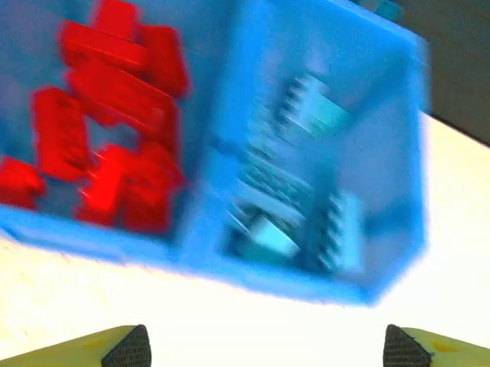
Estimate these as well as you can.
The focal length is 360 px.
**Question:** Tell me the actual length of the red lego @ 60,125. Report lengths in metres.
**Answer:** ~0.071 metres.

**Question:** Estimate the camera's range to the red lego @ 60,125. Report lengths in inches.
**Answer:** ~10.3 inches.

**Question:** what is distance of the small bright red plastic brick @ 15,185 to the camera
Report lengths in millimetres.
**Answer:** ~238 millimetres.

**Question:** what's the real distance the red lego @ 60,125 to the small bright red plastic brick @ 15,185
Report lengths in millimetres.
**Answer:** ~54 millimetres.

